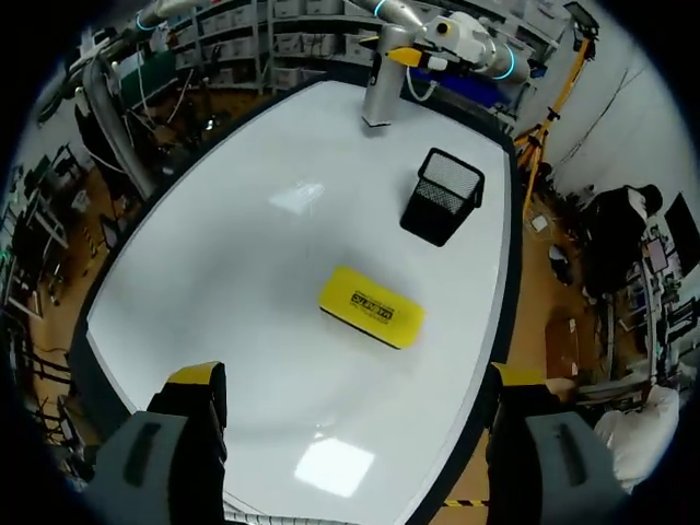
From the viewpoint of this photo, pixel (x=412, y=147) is 40.7 cm away.
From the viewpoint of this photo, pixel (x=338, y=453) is 18.8 cm away.
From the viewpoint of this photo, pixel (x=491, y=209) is 36.0 cm away.
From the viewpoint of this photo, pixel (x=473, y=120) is 52.6 cm away.
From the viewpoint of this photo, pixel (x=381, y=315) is 23.4 cm away.
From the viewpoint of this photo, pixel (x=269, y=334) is 23.8 cm away.
